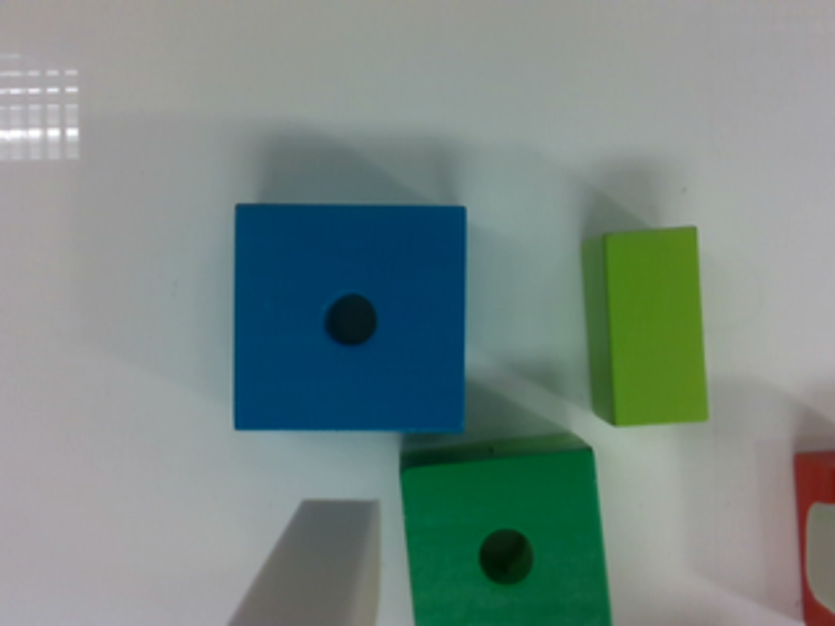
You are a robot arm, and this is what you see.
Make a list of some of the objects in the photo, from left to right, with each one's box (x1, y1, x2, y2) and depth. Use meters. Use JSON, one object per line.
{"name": "blue block", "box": [235, 206, 467, 433], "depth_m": 0.261}
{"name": "green block with hole", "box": [402, 436, 611, 626], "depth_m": 0.272}
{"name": "lime green rectangular block", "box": [582, 227, 710, 425], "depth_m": 0.244}

